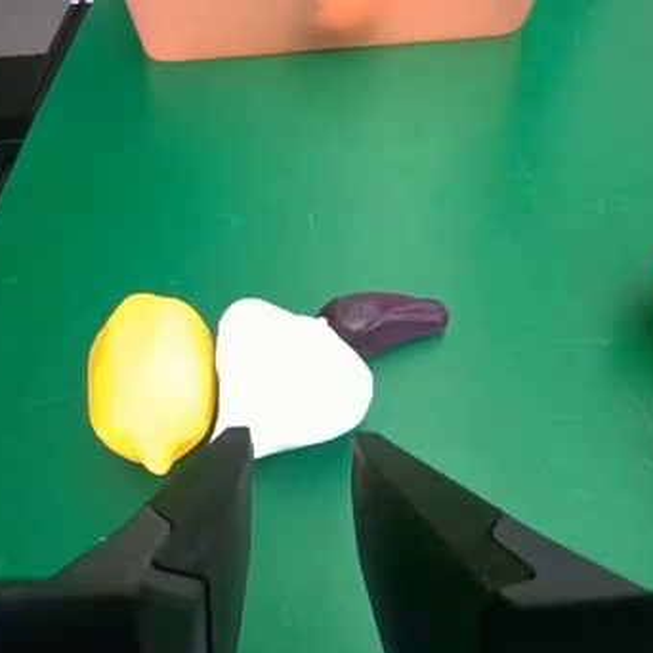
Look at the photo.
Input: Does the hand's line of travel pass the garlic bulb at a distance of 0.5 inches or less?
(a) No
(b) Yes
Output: (a)
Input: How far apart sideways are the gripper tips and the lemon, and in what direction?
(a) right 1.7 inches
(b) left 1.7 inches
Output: (b)
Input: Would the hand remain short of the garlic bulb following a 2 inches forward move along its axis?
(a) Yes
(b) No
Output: (a)
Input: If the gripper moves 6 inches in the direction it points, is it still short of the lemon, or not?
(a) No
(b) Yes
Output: (a)
